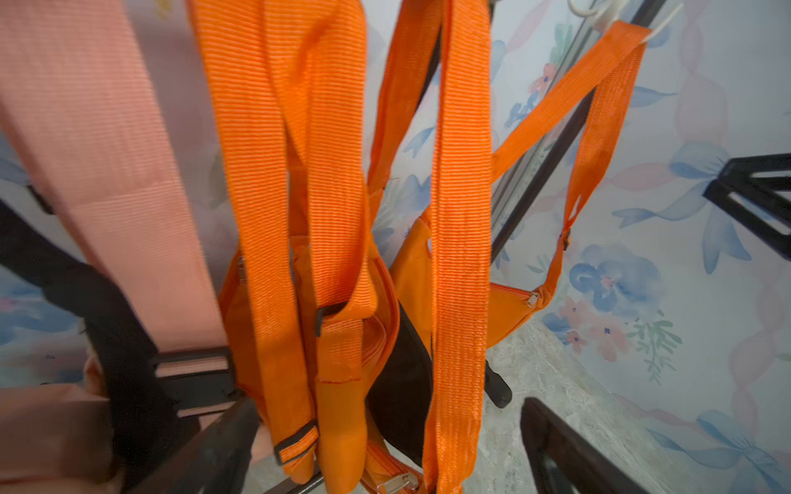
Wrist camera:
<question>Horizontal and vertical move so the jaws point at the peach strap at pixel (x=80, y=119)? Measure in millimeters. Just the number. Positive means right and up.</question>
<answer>-102, +84</answer>
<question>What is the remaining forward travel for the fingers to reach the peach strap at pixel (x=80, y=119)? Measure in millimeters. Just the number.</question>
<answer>38</answer>
